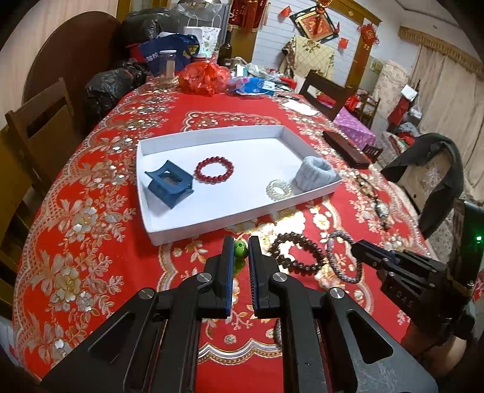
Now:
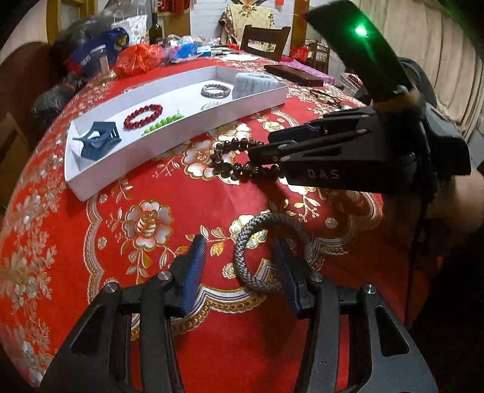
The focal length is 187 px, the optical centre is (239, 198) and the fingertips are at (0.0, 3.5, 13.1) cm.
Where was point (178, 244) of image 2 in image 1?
[241, 309]
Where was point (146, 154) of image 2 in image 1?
[220, 225]
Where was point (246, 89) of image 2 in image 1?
[310, 178]
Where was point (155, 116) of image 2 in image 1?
[226, 176]
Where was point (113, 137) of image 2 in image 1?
[188, 188]
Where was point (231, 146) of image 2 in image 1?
[288, 238]
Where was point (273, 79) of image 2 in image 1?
[332, 168]
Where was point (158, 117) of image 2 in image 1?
[229, 178]
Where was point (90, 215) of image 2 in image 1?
[164, 263]
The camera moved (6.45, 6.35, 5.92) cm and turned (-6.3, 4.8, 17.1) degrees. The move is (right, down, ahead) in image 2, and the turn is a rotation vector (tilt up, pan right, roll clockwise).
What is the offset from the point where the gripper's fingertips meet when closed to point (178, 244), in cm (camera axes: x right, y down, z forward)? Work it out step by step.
Same point in image 1: (241, 309)
Lens distortion: too large to triangulate
Depth by eye ~ 13.0 cm
Right of the camera ~ -4.5 cm
Down from the camera ~ 3.4 cm
From the fingertips = (right, down, depth) - fingertips = (-4.5, 3.4, 13.0) - (0.0, 3.5, 13.1) = (-4.5, -0.1, -0.1) cm
Between the fingers? maybe
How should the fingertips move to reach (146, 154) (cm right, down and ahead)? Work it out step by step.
Same point in image 1: (220, 225)
Lens distortion: too large to triangulate
Depth by eye ~ 17.8 cm
Right of the camera ~ -9.9 cm
Down from the camera ~ -4.7 cm
From the fingertips = (right, down, depth) - fingertips = (-9.9, -4.7, 17.8) - (0.0, 3.5, 13.1) = (-9.9, -8.2, 4.7) cm
Between the fingers? no
